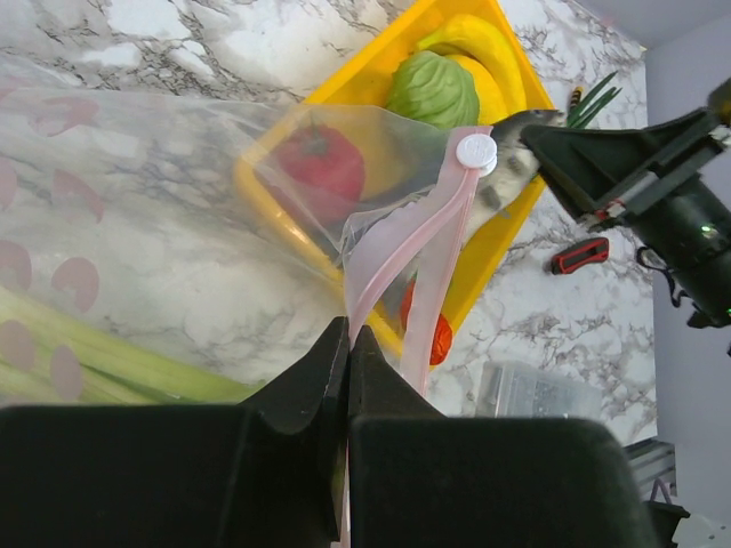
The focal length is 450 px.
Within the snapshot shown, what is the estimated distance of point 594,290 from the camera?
0.690 meters

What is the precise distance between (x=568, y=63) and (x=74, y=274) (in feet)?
2.330

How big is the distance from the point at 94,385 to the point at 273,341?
0.448 feet

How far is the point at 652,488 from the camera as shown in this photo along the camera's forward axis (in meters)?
0.770

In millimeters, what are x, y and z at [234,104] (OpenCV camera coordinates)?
(-114, -149, 378)

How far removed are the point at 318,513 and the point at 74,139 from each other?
342 millimetres

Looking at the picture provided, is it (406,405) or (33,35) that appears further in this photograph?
(33,35)

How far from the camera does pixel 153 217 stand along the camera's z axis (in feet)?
1.112

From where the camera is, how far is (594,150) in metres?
0.326

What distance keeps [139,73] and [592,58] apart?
0.691 meters

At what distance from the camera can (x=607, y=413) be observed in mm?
697

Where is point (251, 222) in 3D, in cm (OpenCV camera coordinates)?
(-10.0, -4.9, 38.3)

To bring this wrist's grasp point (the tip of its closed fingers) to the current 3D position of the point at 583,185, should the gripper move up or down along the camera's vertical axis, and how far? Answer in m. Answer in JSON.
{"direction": "up", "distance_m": 0.087}

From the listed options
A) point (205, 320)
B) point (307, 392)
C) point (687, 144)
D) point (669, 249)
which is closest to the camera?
point (307, 392)

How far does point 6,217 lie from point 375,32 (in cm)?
37.4

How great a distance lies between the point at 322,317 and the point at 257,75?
0.224m

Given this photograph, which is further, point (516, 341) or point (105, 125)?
point (516, 341)

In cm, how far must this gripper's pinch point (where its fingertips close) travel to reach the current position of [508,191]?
23.0

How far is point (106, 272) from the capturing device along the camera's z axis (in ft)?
1.049

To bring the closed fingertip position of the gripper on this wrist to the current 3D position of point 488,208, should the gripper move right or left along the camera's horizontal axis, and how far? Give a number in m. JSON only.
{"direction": "right", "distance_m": 0.095}

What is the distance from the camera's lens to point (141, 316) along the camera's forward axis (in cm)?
33.1

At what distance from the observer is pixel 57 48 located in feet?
1.012

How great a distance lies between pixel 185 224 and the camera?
1.155 ft

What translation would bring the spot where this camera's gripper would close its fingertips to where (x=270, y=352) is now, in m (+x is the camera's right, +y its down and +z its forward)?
(-0.079, 0.044, 0.238)

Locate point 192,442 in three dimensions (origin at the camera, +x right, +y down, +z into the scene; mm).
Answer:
(-13, 12, 33)

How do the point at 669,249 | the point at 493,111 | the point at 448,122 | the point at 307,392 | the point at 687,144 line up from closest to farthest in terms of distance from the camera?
the point at 307,392, the point at 687,144, the point at 669,249, the point at 448,122, the point at 493,111

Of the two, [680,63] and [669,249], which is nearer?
[669,249]
